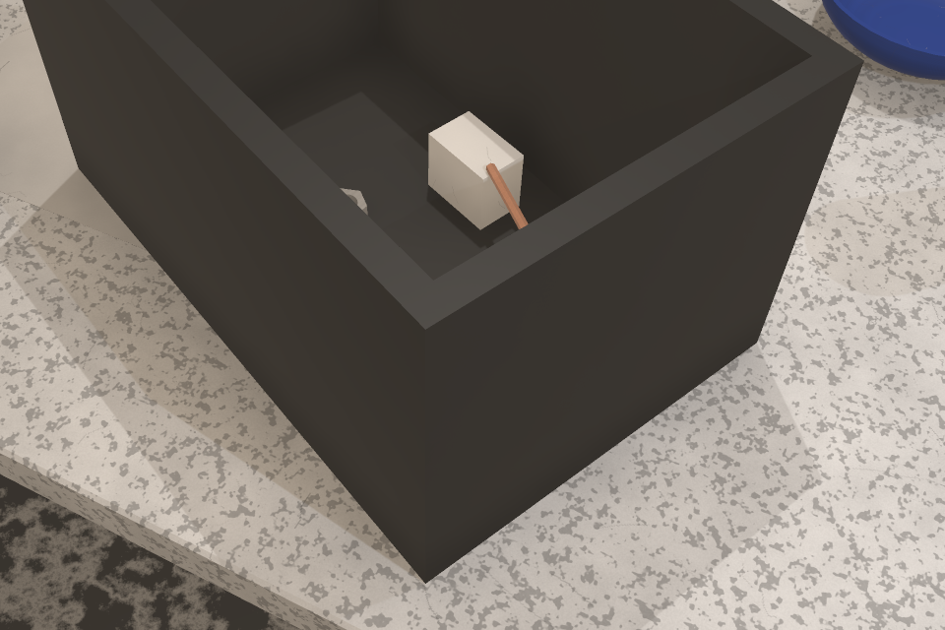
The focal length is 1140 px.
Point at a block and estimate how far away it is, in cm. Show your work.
Position in the image: (468, 171)
Edge pixels: (446, 200), (501, 138)
Apparent span = √((501 − 446)² + (200 − 138)²) = 83 px
Physical span ≈ 4.4 cm
Distance from the camera = focal length × physical span ÷ apparent span = 1140 × 4.4 ÷ 83 = 60.4 cm
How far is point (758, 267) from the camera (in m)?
0.479
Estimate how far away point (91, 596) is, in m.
1.319
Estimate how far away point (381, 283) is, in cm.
34.0
